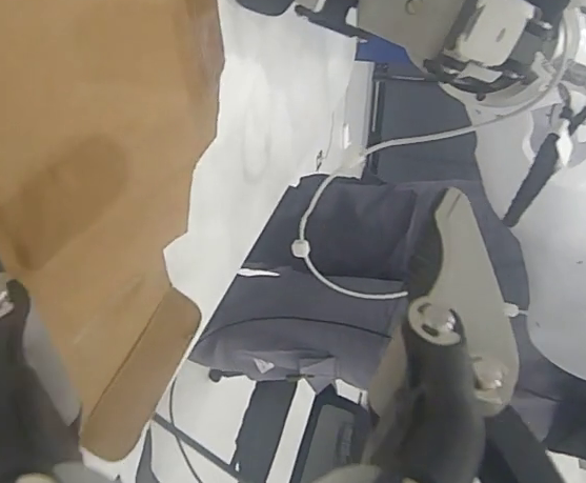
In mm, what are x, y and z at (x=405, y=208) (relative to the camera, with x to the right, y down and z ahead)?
(208, -62, 977)

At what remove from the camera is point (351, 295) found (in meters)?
0.92

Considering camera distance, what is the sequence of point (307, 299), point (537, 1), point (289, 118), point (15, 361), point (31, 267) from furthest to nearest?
1. point (307, 299)
2. point (289, 118)
3. point (537, 1)
4. point (31, 267)
5. point (15, 361)

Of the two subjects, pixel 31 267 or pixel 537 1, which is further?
pixel 537 1

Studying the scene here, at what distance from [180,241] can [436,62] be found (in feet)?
0.47

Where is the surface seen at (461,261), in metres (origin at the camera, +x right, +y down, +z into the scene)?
(0.037, 0.004, 0.118)

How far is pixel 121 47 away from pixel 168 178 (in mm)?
62

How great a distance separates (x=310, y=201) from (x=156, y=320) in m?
0.83

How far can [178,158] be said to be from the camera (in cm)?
19.9

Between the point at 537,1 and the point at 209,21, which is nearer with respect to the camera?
the point at 209,21

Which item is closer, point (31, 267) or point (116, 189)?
point (31, 267)

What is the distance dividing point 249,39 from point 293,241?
0.77m

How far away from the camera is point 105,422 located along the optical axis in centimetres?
19.1

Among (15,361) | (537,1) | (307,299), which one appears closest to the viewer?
(15,361)

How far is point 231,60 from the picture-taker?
253mm

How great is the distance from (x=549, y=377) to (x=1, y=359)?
2.644 feet

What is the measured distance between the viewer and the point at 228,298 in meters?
0.99

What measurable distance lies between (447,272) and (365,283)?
2.725 feet

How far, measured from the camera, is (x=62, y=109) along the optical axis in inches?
5.02

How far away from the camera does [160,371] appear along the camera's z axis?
0.21 meters

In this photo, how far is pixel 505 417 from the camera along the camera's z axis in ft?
0.30

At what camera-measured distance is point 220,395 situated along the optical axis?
2.20m

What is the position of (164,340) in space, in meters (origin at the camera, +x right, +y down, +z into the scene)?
(-0.055, 0.042, 0.216)
